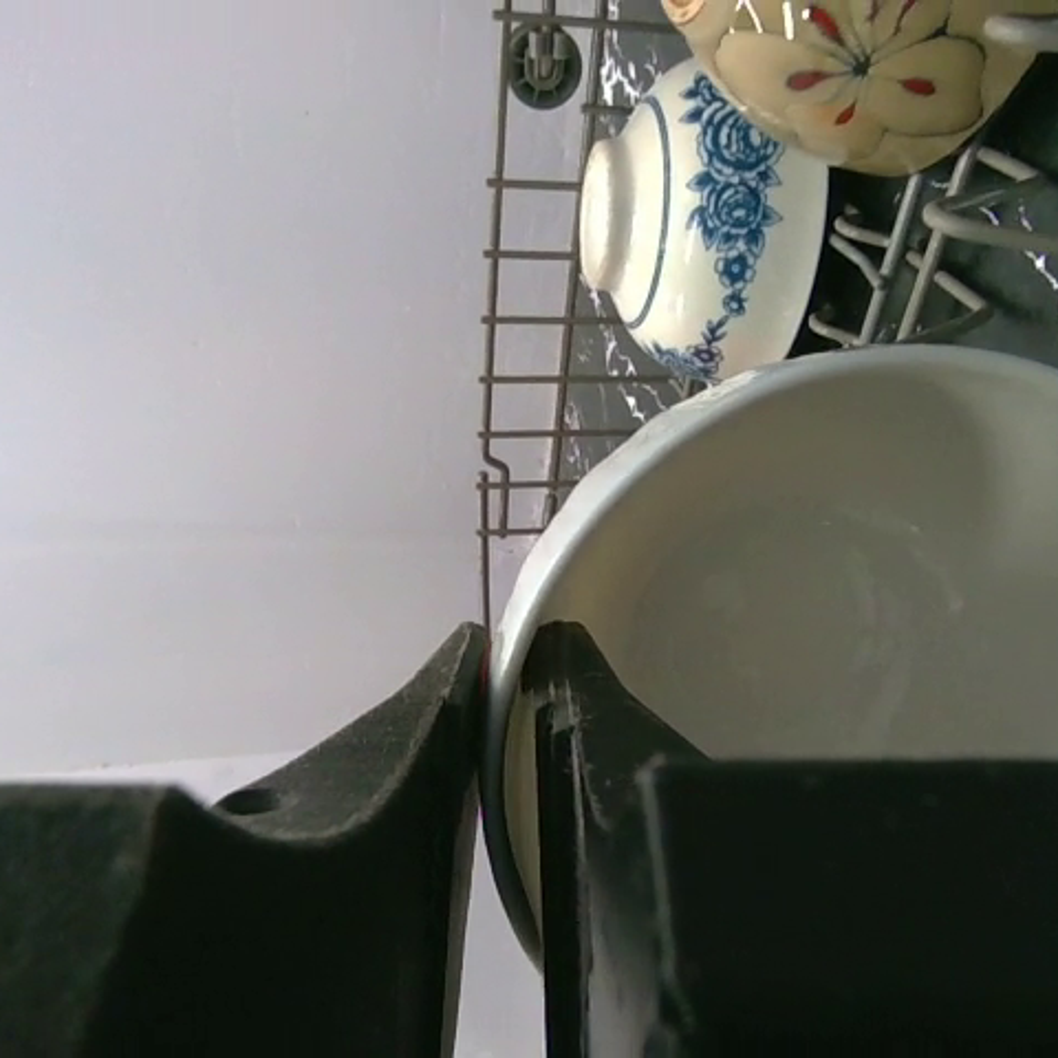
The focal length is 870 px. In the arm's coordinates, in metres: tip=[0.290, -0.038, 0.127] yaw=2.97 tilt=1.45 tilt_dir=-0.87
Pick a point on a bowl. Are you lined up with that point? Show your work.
Bowl: pixel (702, 219)
Going straight down, the gripper lands at: (1003, 611)
Gap right in the image ~ -0.114 m
Gap up in the image ~ 0.090 m
Image right, in the arm's axes = (cos(yaw), sin(yaw)) = (cos(2.97), sin(2.97)) = (-0.985, 0.171)
Image up, in the arm's axes = (-sin(yaw), cos(yaw)) = (-0.171, -0.985)
Move = gap right * image right + gap up * image up = -0.114 * (-0.985, 0.171) + 0.090 * (-0.171, -0.985) = (0.097, -0.108) m
New position = tip + move = (0.290, -0.038) + (0.097, -0.108) = (0.387, -0.146) m
Length of the move = sqrt(0.097**2 + (-0.108)**2) = 0.145 m
Lined up (within 0.02 m)? 0.145 >= 0.02, so no
